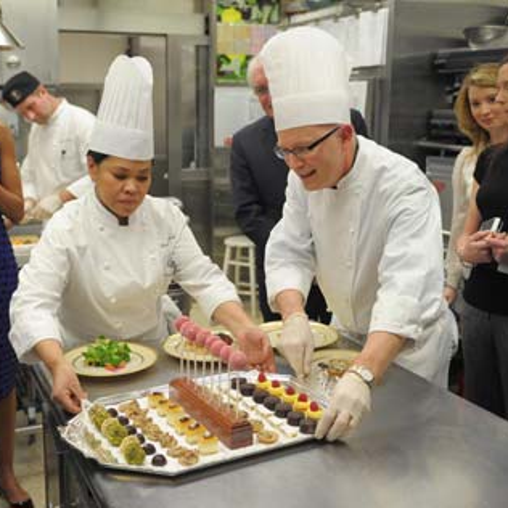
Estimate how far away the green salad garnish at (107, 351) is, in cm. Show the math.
Edge pixels: (85, 349), (130, 358)
Physical size ≈ 11.6 cm
Size in pixels = √((130 - 85)² + (358 - 349)²) = 46 px
Focal length ≈ 720 px
Depth = focal length · physical size / size in pixels = 720 · 11.6 / 46 = 181.6 cm
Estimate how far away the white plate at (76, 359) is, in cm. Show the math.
Edge pixels: (67, 360), (158, 354)
Physical size ≈ 23.0 cm
Size in pixels = √((158 - 67)² + (360 - 354)²) = 91 px
Depth = focal length · physical size / size in pixels = 720 · 23.0 / 91 = 182.0 cm
